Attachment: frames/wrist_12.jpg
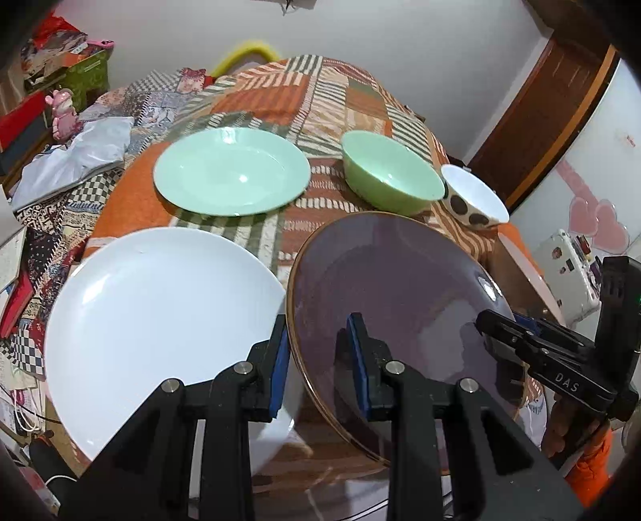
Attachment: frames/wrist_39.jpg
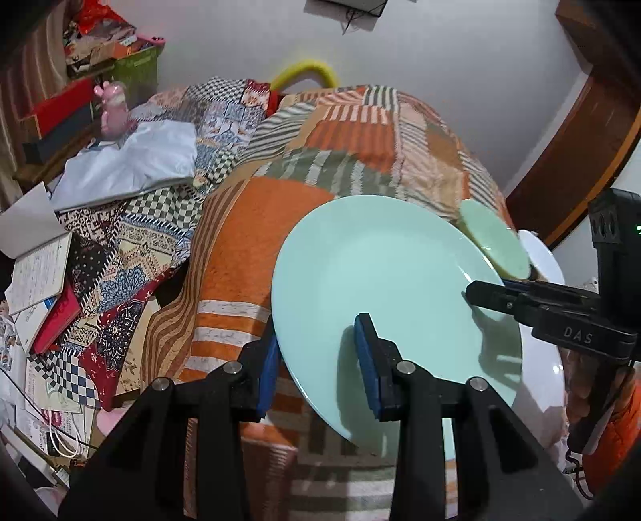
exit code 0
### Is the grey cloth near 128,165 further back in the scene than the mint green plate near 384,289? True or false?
True.

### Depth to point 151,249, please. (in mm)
380

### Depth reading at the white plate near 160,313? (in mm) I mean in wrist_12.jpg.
146

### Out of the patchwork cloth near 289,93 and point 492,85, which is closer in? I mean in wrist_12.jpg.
patchwork cloth near 289,93

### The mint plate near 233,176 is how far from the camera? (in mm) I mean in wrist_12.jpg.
253

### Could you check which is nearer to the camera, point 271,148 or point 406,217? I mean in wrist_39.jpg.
point 406,217

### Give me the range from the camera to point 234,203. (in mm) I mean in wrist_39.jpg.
268

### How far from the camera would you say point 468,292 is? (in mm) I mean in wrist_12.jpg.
175

